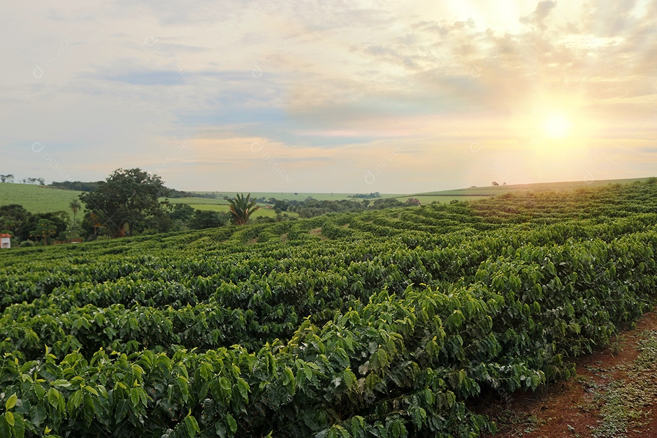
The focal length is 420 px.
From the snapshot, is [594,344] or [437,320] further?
[594,344]

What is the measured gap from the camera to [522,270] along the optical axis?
644 centimetres

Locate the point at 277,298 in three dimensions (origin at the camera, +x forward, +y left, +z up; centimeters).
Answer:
(849, 105, -163)

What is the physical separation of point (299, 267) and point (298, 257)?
2.02m

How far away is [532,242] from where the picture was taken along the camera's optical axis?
11.9m

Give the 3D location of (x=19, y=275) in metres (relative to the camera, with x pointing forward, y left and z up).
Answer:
(14.84, 11.02, -2.03)

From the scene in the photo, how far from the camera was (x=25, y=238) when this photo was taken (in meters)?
62.3

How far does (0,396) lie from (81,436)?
701 millimetres

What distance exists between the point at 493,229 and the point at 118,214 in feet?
175

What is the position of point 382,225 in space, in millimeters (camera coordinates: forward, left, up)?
(34500, -4459, -529)

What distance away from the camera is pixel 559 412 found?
502 cm

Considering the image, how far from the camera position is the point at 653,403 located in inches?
197

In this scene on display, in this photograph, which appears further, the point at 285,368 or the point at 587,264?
the point at 587,264

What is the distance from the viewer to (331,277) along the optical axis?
8.52 m

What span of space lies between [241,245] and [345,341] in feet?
83.7

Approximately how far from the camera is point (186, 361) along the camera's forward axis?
402 centimetres

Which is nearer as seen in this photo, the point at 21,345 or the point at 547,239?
the point at 21,345

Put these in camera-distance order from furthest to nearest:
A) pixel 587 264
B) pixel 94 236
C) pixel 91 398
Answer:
pixel 94 236 > pixel 587 264 > pixel 91 398

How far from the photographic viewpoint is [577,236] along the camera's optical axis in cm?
1377

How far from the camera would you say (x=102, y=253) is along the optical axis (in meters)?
32.4

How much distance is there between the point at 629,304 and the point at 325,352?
6.58 metres

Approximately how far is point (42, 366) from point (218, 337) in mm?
3614

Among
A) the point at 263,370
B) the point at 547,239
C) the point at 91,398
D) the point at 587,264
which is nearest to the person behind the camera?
the point at 91,398
